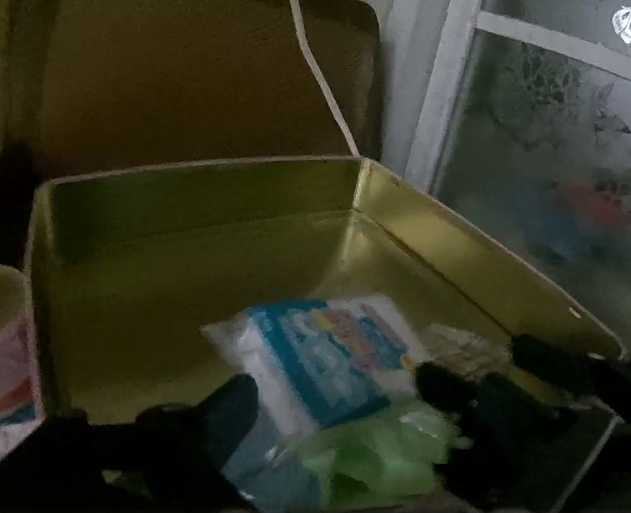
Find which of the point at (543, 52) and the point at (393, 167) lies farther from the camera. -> The point at (393, 167).
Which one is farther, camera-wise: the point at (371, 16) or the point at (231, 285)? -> The point at (371, 16).
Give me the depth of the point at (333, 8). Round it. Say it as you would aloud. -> Forty centimetres.
